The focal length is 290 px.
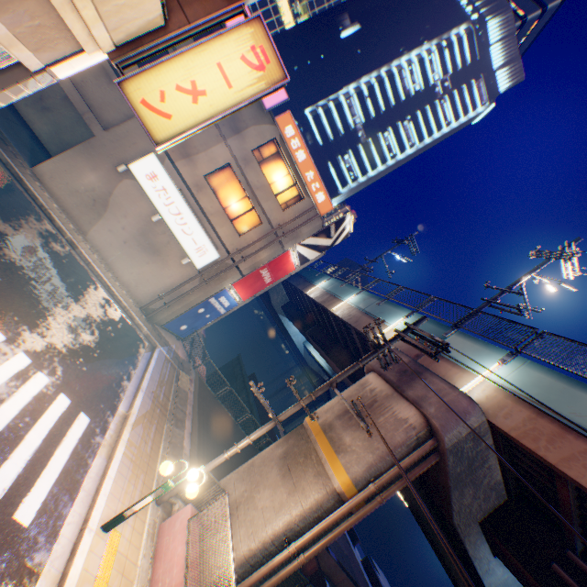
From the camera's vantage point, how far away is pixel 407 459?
8.32 meters

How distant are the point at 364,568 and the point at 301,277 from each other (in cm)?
3262

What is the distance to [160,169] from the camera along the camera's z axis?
49.4ft

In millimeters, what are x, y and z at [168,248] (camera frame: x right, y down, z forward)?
(-6898, -2502, 16172)

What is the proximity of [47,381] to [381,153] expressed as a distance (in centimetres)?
5150

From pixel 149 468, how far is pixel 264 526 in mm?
3929

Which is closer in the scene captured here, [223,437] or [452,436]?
[452,436]

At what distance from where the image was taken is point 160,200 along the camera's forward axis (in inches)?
604

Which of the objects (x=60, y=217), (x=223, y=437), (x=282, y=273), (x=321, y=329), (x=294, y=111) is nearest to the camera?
(x=60, y=217)

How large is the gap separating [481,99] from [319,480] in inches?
2580

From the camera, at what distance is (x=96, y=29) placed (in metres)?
5.07

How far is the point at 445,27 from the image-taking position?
46.1m

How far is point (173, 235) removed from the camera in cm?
1590

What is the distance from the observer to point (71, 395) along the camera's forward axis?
822 cm

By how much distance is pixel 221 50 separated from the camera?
6219 mm

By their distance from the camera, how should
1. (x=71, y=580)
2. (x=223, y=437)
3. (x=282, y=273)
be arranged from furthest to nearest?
1. (x=282, y=273)
2. (x=223, y=437)
3. (x=71, y=580)

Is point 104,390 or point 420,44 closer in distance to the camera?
point 104,390

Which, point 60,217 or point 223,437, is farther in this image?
point 223,437

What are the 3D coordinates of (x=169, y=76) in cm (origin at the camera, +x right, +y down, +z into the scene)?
(-257, -448, 606)

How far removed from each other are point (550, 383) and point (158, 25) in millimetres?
13009

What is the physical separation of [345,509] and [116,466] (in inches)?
248

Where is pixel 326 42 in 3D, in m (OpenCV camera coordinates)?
(4.77, -35.71, 41.78)

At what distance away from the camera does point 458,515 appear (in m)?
9.00
